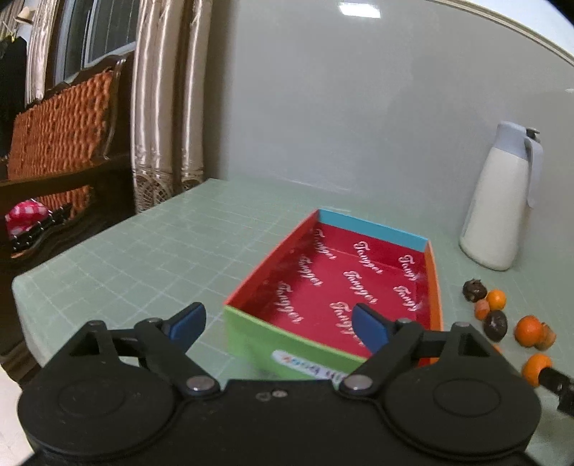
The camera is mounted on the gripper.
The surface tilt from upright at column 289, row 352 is 0 deg.
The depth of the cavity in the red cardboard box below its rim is 55 mm.
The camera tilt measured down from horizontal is 26 deg.
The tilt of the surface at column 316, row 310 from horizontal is 1 deg.
